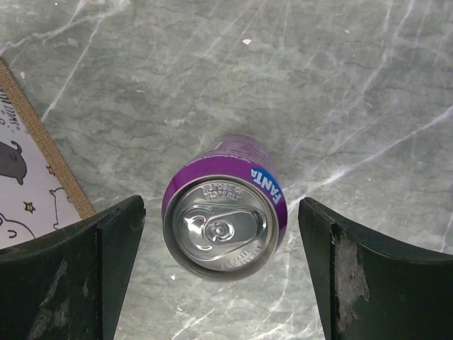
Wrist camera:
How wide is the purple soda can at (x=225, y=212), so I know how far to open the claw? 2.4 inches.
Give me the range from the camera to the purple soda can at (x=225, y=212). 5.0 inches.
